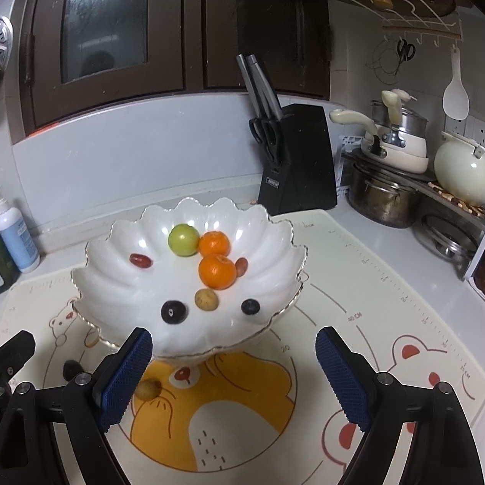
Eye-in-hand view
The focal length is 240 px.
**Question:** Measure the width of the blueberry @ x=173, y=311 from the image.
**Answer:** ~0.030 m

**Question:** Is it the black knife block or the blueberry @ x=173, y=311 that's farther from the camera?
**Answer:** the black knife block

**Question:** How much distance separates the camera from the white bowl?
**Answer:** ~0.288 m

